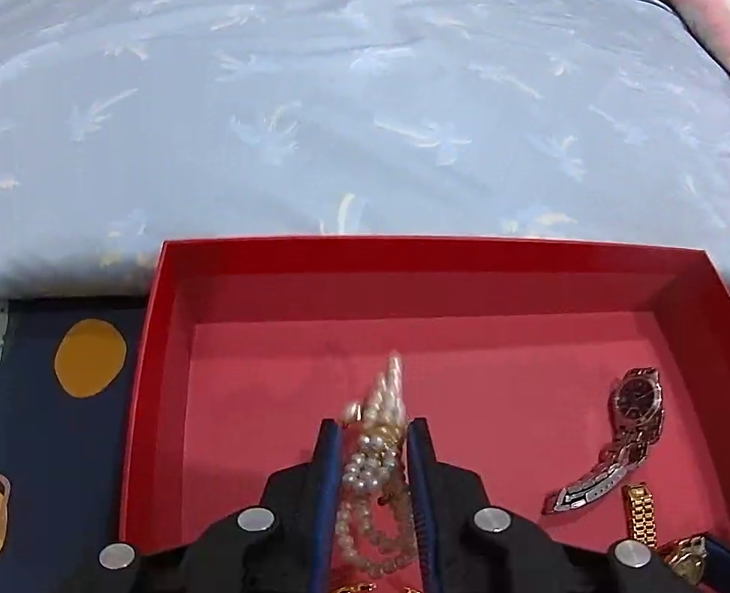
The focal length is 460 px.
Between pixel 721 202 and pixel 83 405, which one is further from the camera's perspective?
pixel 721 202

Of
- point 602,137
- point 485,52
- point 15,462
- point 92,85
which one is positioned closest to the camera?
point 15,462

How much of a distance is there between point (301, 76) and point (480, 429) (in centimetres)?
20.9

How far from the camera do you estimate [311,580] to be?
64 millimetres

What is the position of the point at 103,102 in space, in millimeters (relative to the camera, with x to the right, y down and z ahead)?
(-148, -111, 215)

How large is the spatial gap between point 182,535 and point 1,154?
215 millimetres

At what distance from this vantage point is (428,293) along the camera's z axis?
180mm

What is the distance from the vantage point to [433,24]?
12.85 inches

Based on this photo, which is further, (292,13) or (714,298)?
(292,13)

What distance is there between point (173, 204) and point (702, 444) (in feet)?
0.864

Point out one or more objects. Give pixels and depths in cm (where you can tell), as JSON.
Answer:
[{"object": "pearl bracelet", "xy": [372, 477]}, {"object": "red box", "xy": [432, 260], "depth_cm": 16.7}, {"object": "silver watch", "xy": [627, 440], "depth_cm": 16.1}]

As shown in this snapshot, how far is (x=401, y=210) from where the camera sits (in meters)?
0.187

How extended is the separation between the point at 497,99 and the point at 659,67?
0.337 metres

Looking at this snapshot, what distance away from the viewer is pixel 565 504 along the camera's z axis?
145 millimetres

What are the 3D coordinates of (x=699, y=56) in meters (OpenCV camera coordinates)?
(0.545, -0.401, 0.532)

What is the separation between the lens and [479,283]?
7.04 inches

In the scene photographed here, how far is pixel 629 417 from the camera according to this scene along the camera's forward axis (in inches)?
6.56

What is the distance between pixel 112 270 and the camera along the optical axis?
16.2cm
